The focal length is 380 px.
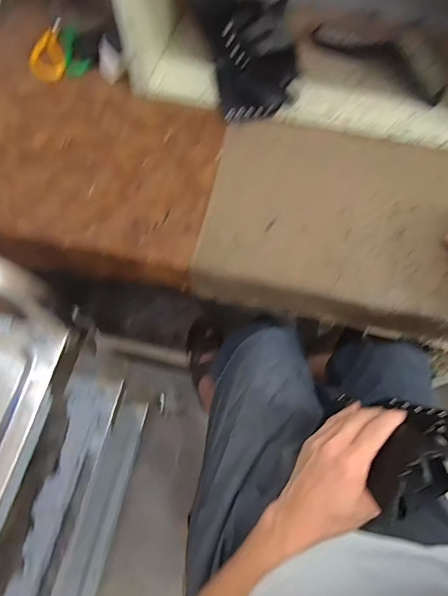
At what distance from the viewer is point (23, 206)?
0.538 meters

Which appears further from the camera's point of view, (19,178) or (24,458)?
(19,178)

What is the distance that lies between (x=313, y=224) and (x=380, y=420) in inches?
11.46

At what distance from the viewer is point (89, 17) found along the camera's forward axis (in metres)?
0.674

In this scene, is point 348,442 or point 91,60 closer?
point 348,442

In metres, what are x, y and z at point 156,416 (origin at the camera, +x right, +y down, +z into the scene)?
(-0.185, 0.326, 1.047)

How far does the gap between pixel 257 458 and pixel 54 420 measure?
1.228 feet

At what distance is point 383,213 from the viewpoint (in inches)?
21.65

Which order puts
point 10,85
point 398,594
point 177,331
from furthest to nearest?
point 177,331, point 10,85, point 398,594

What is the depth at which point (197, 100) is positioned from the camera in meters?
0.622

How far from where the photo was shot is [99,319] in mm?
1138

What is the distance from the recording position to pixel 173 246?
520mm

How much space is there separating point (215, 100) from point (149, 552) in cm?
107.7

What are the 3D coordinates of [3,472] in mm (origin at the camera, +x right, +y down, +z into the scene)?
(-218, 173, 377)

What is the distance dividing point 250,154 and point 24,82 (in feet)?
1.292

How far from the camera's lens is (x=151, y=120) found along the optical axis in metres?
0.610

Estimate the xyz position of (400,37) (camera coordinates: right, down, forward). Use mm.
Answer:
(281, -416, 614)

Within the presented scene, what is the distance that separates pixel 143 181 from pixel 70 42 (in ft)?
1.030

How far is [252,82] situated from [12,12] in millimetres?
466

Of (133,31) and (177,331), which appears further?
(177,331)

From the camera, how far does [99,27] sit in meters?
0.664

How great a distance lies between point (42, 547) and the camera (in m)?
0.580

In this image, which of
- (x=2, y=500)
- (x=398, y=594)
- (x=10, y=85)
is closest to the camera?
(x=398, y=594)
